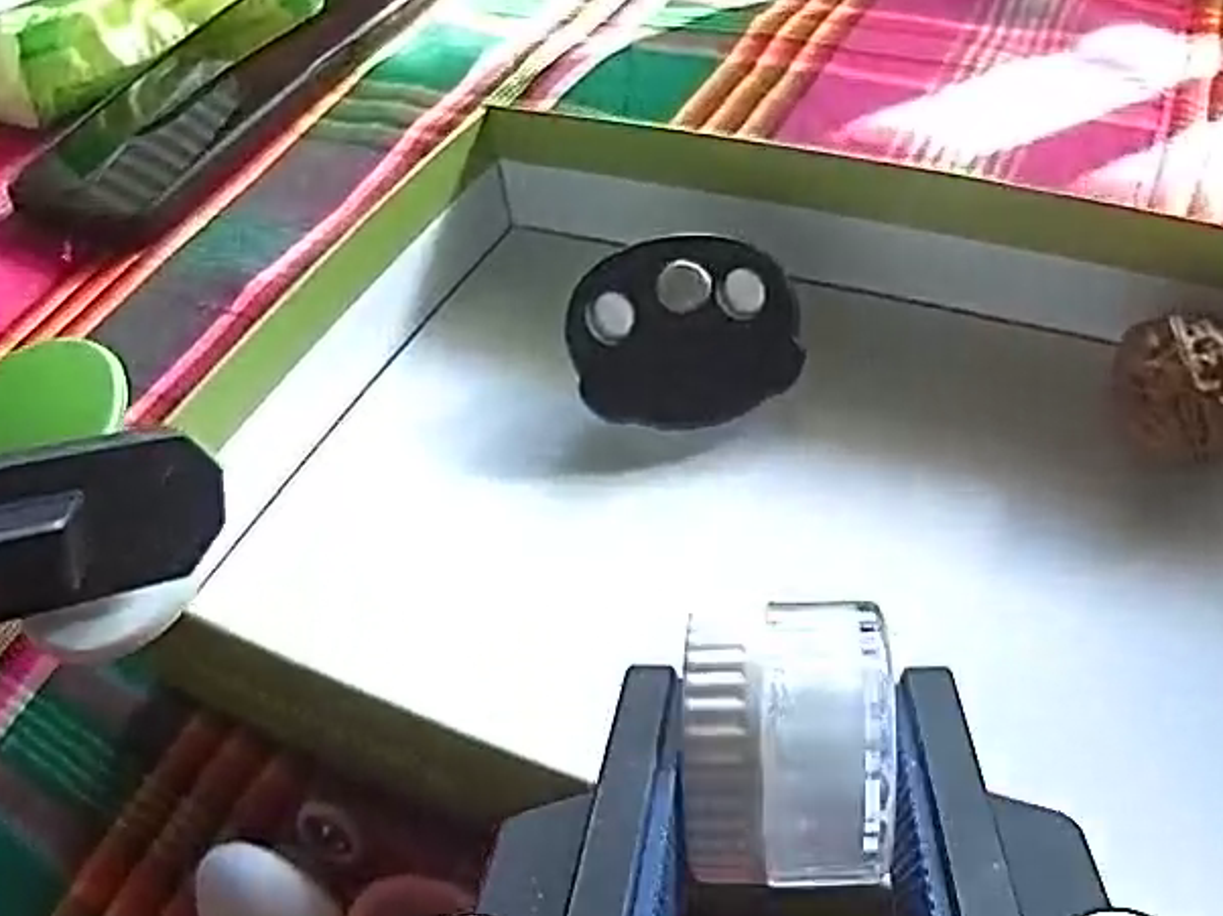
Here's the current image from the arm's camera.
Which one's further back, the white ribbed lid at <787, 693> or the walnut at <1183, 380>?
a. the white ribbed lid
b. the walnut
b
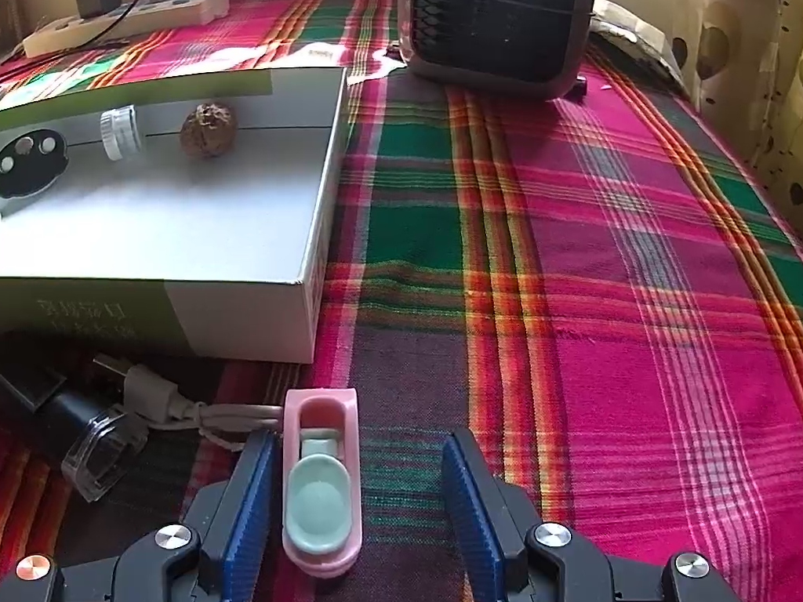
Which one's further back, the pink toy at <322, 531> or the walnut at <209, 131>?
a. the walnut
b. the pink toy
a
